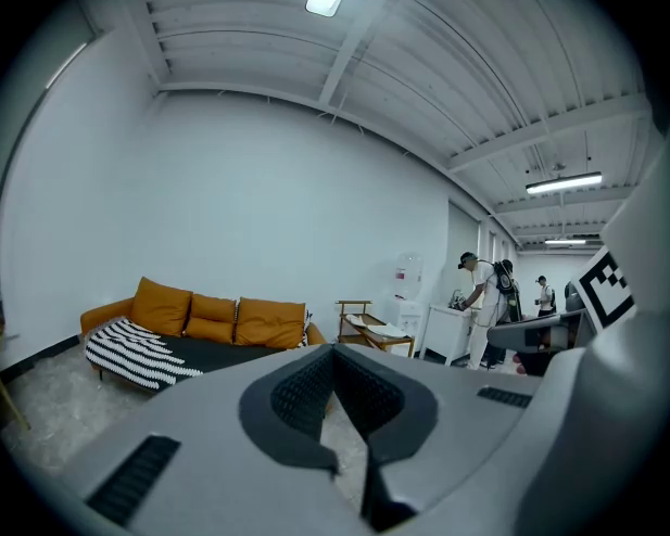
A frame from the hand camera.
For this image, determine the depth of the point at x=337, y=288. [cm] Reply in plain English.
Close to 155 cm.

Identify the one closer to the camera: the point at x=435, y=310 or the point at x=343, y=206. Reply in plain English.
It looks like the point at x=343, y=206 is nearer.

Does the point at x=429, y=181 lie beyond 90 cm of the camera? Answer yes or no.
Yes.

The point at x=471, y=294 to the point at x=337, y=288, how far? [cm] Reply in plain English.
approx 156 cm

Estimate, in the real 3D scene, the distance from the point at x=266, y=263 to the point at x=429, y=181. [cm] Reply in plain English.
About 231 cm, straight-line.

